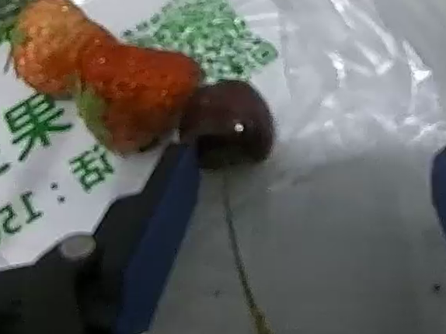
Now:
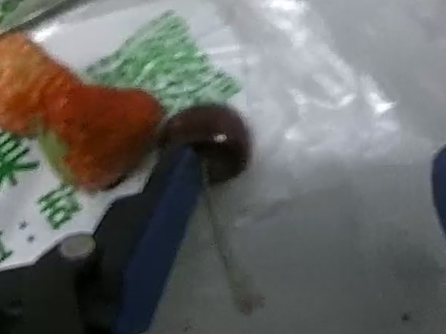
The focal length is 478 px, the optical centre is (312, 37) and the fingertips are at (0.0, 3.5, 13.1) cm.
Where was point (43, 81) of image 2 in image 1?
[81, 41]
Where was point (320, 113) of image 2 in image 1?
[359, 79]
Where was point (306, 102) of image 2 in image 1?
[345, 68]
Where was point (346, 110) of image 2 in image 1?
[385, 77]
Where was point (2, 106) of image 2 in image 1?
[39, 65]
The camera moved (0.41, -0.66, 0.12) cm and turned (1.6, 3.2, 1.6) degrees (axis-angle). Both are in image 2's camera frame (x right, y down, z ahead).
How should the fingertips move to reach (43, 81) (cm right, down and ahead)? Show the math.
In image 1: (81, 41)
Lens distortion: too large to triangulate
Estimated depth ≈ 13.1 cm
Right of the camera ≈ -8.4 cm
Down from the camera ≈ 1.4 cm
From the fingertips = (right, down, depth) - fingertips = (-8.4, 1.4, 13.1) - (0.0, 3.5, 13.1) = (-8.4, -2.1, 0.0) cm
Is that point where the fingertips would close? no
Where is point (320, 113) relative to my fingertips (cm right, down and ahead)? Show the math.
In image 1: (359, 79)
Lens distortion: small
Corrected for the turn = (359, 79) rotated by (-1.6, -3.2, -1.6) degrees = (334, 91)
Shift in y = 91 - 113 = -22 px
Pixels from centre = 91 - 37 = 54 px
Depth = (focal length · move down - pixels from centre · move ahead) / shift = (478 · (-0.66) - 54 · 0.12) / (-22) = (-315.48 - 6.48) / (-22) = -321.96 / (-22) = 14.6 cm
Right of the camera = (x - centre x) · depth / focal length = (320 - 312) · 14.6 / 478 = 0.2 cm
Down from the camera = (y - centre y) · depth / focal length = (113 - 37) · 14.6 / 478 = 2.3 cm
From the fingertips = (right, down, depth) - fingertips = (0.2, 2.3, 14.6) - (0.0, 3.5, 13.1) = (0.2, -1.2, 1.5) cm
Is that point where the fingertips would close? no
